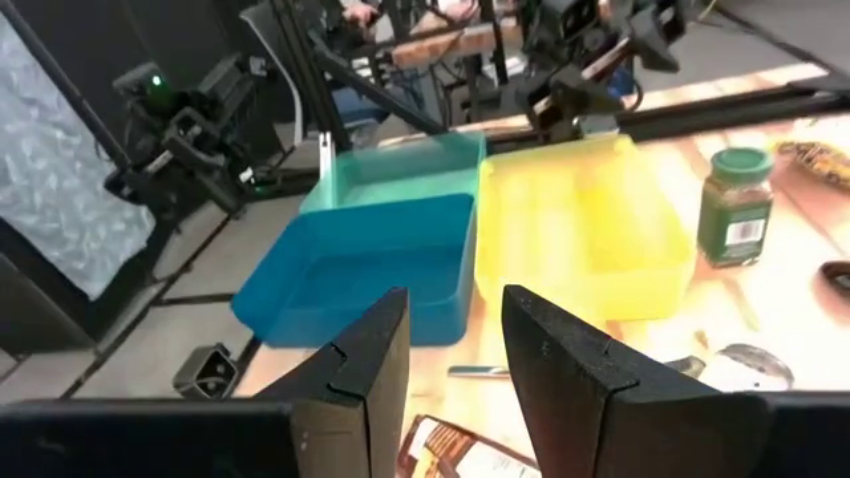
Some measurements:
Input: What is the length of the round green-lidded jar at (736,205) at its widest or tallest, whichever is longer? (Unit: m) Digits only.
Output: 0.111
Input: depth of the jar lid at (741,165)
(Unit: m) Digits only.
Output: 0.362
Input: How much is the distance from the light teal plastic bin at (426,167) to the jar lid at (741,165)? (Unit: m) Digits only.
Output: 0.449
